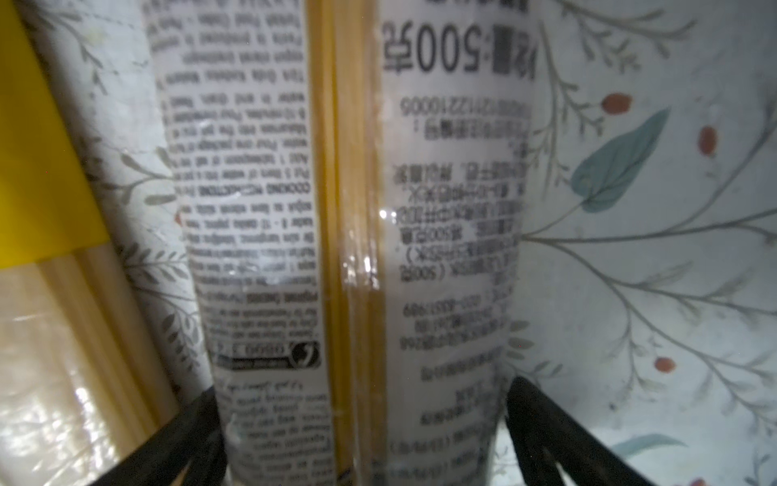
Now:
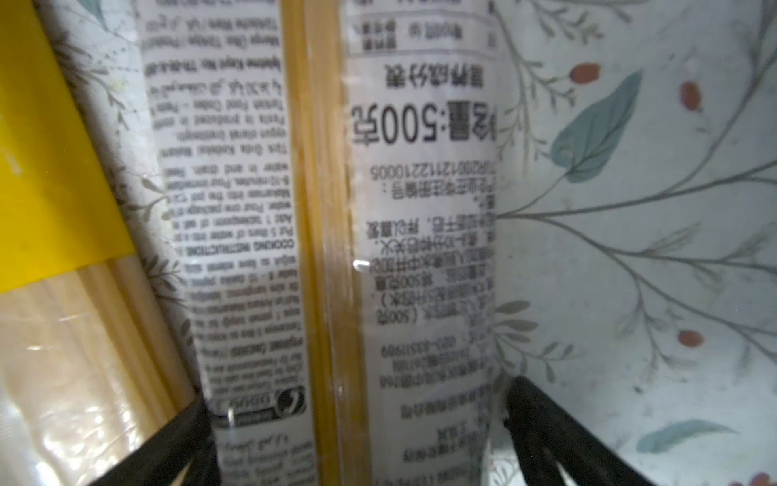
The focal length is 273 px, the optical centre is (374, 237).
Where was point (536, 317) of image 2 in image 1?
[533, 337]
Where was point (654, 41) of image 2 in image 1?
[686, 81]
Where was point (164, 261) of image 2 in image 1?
[145, 251]
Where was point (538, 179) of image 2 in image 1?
[555, 204]
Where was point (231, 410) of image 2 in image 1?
moved
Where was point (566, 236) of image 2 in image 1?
[573, 263]
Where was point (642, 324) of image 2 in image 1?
[626, 349]
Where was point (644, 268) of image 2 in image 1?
[637, 299]
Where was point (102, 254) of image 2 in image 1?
[69, 244]
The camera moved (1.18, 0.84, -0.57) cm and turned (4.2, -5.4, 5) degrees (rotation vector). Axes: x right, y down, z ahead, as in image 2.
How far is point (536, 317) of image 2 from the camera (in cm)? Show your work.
Same point in image 1: (533, 337)
Lens distortion: small
Without the rotation = (533, 337) rotated by (-4.2, 5.4, -5) degrees = (585, 351)
Shift in x = 585 - 536 = 49 px
Pixels from centre = 585 - 374 = 211 px
Depth = (focal length * move right - pixels from centre * move ahead) / shift = (273 * 1.18 - 211 * (-0.57)) / 49 = (322.14 - (-120.27)) / 49 = 442.41 / 49 = 9.0 cm
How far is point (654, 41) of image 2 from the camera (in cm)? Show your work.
Same point in image 1: (686, 81)
Lens distortion: small, but non-square pixels can throw off triangulation
Depth by eye ≈ 7.7 cm
